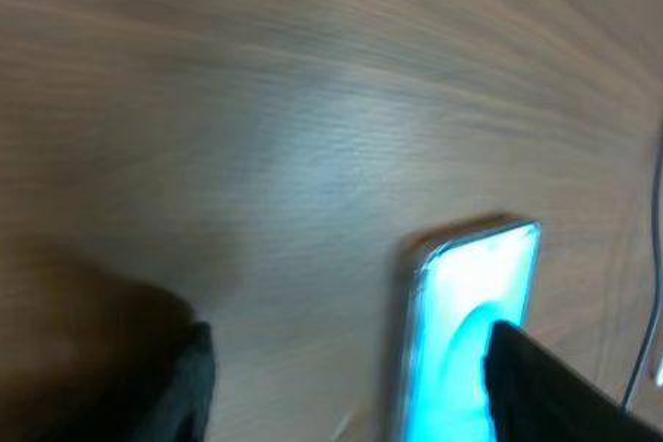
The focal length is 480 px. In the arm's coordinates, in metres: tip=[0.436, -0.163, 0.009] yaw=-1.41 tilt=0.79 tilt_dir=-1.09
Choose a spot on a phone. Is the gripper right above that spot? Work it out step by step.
Phone: at (473, 271)
Where the gripper would land: (280, 304)
Gap right in the picture ≈ 0.070 m
Gap up in the picture ≈ -0.010 m (measured parallel to the ground, though from here the point appears above the landing spot)
Picture right, in the arm's axes = (cos(yaw), sin(yaw)) = (cos(-1.41), sin(-1.41)) = (0.160, -0.987)
Picture up, in the arm's axes = (-sin(yaw), cos(yaw)) = (0.987, 0.160)
Move = gap right × picture right + gap up × picture up = 0.070 × (0.160, -0.987) + (-0.010) × (0.987, 0.160) = (0.001, -0.071) m
New position = tip + move = (0.436, -0.163) + (0.001, -0.071) = (0.437, -0.234) m
Distance to move = √(0.001² + (-0.071)²) = 0.071 m
Lined up (within 0.02 m)? 0.071 ≥ 0.02, so no
